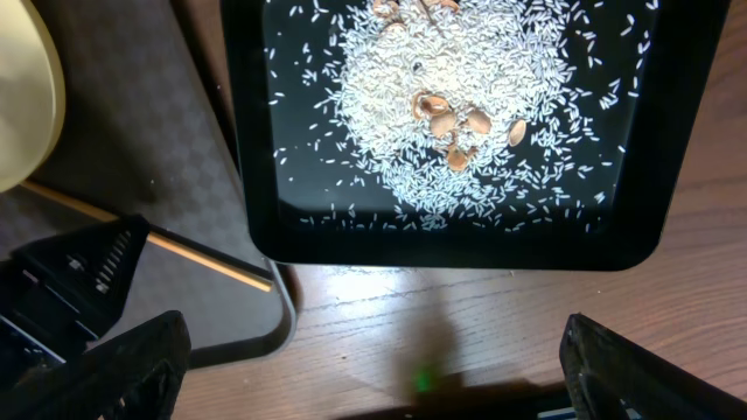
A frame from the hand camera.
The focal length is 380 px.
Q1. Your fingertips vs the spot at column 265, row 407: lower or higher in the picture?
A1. higher

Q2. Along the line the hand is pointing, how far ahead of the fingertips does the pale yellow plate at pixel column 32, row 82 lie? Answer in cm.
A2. 20.8 centimetres

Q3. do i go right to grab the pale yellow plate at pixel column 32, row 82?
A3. no

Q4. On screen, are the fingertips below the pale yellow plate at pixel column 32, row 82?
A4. yes

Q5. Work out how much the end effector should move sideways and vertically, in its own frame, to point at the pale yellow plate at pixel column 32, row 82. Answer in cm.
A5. 24.4 centimetres left, then 4.2 centimetres up

